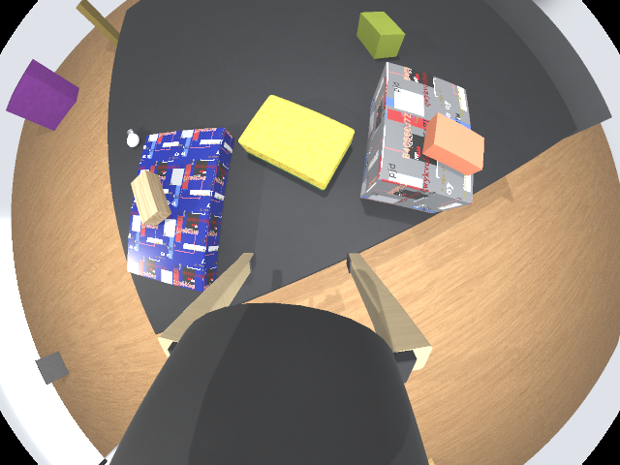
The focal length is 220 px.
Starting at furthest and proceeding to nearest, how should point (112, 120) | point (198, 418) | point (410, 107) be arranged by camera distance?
point (112, 120) > point (410, 107) > point (198, 418)

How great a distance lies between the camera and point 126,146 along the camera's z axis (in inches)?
11.16

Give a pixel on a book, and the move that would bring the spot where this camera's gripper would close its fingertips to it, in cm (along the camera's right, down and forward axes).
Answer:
[190,204], offset (-13.5, -5.3, 7.0)

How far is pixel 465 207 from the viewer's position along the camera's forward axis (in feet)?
2.99

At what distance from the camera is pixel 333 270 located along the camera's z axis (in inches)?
36.66

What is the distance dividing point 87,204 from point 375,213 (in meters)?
1.83

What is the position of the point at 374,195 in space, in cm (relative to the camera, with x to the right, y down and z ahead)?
(7.1, -4.1, 23.5)

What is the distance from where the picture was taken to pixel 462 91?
0.17 metres

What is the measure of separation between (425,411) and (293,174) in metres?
1.46

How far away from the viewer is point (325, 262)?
264 millimetres

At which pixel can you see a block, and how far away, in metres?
[453, 144], 0.150 metres

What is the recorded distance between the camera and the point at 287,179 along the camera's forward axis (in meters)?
0.27

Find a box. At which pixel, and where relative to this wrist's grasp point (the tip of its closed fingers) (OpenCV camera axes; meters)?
(406, 142), offset (0.093, -0.100, 0.008)

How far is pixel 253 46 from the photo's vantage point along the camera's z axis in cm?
27.8

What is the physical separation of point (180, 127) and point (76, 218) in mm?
1743

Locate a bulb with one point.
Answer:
(132, 139)

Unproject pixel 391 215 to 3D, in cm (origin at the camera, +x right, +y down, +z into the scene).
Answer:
(10.1, -2.1, 26.2)

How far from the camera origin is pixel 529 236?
34.82 inches

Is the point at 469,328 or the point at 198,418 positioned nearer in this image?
the point at 198,418

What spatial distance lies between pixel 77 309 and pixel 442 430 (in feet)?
9.28

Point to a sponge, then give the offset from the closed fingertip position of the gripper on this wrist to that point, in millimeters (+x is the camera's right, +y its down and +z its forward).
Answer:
(297,140), offset (-6, -121, 62)

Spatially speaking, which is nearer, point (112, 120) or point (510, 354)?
point (112, 120)
